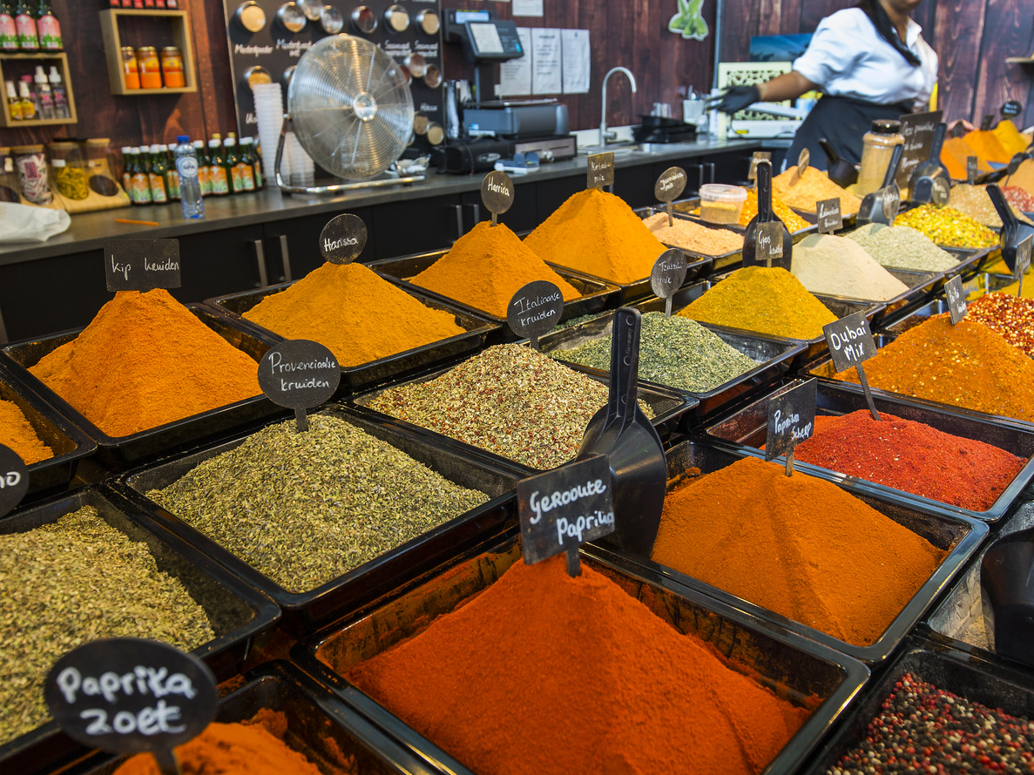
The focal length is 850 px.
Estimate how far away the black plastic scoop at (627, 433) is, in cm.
98.6
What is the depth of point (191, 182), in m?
3.074
